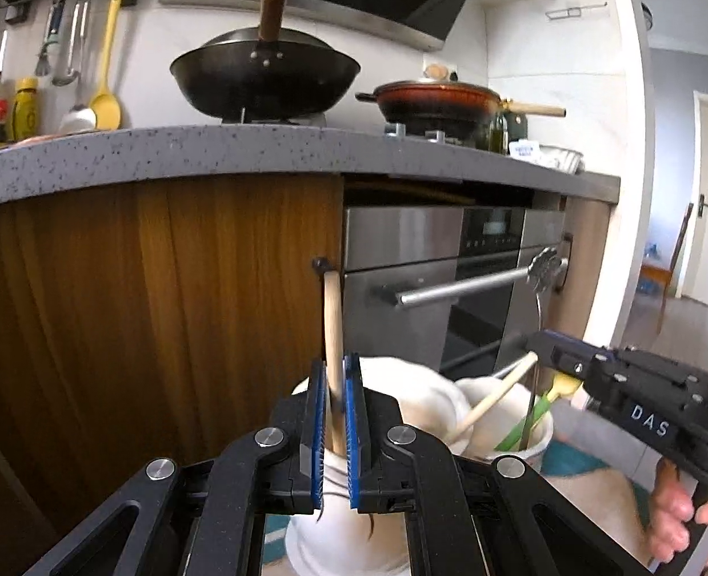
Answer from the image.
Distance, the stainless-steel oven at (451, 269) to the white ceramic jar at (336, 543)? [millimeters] They're about 437 millimeters apart.
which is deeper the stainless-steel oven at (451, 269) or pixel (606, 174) That's pixel (606, 174).
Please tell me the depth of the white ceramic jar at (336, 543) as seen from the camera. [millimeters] Depth: 132 millimeters.
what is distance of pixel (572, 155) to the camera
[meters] 0.88 meters or so.
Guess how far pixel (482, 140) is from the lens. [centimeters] Depth: 103 centimeters.
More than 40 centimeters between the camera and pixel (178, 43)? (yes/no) yes
